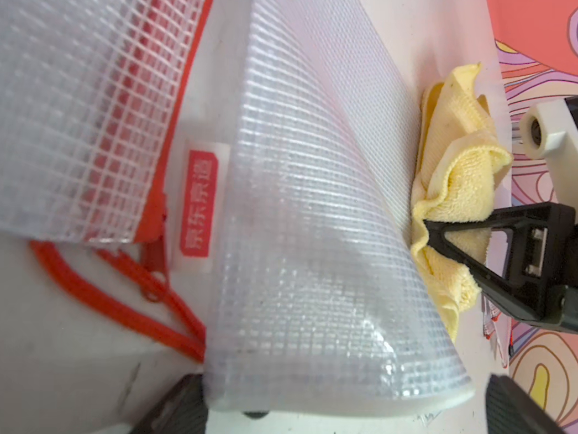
Find the gripper displacement, left-right and up-down in the camera view, that aligns it with the yellow cloth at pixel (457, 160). Answer in cm. Number only. Count right and up as positive.
6.6, 0.6
How far back from the lens is the yellow cloth? Answer in cm. Number only.
21.2
